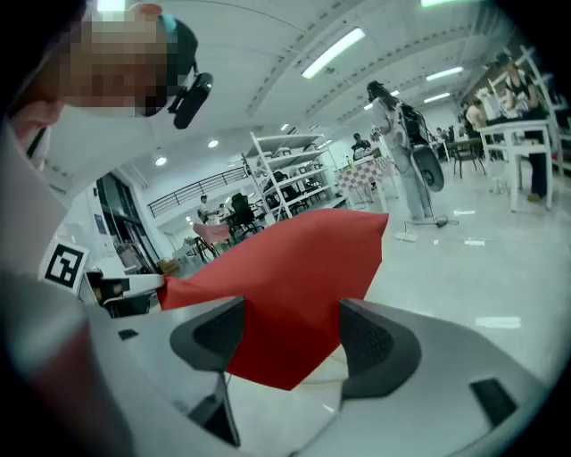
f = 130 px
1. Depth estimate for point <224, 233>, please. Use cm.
~277.3 centimeters
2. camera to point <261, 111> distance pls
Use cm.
~243.4 centimeters
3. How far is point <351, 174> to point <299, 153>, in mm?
~1184 millimeters
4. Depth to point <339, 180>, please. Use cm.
~193.2 centimeters
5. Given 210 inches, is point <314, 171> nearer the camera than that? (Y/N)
Y
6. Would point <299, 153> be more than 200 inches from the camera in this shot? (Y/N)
N
